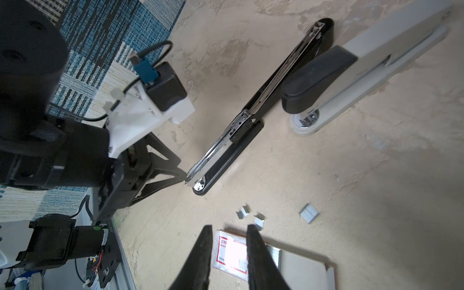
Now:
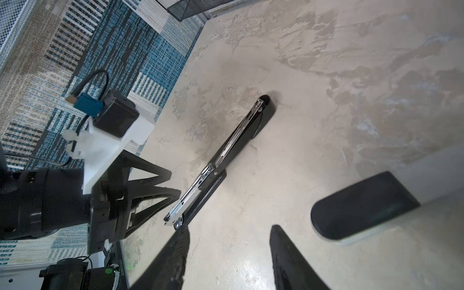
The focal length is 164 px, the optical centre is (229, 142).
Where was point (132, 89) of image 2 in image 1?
[115, 58]
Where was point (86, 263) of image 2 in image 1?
[74, 220]
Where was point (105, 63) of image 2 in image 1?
[85, 28]
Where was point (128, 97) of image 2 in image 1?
[111, 67]
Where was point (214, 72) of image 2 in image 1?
[199, 35]
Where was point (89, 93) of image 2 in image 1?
[69, 59]
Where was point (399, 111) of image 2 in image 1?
[352, 27]
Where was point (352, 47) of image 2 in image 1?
out of view
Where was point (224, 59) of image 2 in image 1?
[208, 22]
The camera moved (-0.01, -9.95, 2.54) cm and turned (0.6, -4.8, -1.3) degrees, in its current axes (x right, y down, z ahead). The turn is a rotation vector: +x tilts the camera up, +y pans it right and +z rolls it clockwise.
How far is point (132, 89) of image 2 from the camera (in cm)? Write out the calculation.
Same point in image 1: (115, 58)
Lens distortion: small, but non-square pixels can throw off triangulation
Depth by eye ≈ 57.7 cm
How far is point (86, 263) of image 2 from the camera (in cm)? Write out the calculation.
Same point in image 1: (74, 220)
Lens distortion: small, but non-square pixels can throw off triangulation
Depth by eye ≈ 37.2 cm
